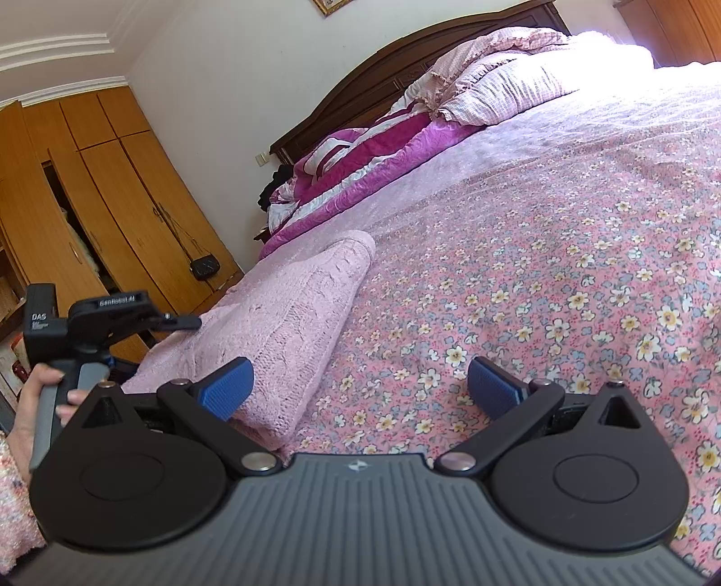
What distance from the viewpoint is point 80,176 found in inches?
63.98

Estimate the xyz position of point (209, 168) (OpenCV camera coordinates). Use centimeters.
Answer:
(-122.0, -91.6, 241.6)

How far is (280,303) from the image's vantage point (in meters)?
0.21

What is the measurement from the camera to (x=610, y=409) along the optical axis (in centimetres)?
6.7

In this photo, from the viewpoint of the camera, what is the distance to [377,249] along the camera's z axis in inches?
15.33

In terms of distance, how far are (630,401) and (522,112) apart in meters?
1.21

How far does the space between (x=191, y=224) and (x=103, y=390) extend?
9.104 ft

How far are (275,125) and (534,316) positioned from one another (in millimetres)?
2391

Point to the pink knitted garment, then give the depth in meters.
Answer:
(289, 329), 0.198 meters

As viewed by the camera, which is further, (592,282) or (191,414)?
(592,282)

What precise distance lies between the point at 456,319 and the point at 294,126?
2284 mm

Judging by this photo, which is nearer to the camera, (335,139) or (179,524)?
(179,524)

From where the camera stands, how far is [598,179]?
21.7 cm

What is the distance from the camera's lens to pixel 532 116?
76.4cm

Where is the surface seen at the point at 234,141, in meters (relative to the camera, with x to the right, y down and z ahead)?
(-0.956, -1.064, 2.267)

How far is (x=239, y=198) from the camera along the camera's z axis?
2.49 meters

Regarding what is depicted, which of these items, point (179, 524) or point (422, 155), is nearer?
point (179, 524)

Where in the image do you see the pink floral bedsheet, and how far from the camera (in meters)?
(541, 280), 0.165 meters

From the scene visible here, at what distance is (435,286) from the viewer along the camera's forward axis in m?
0.23
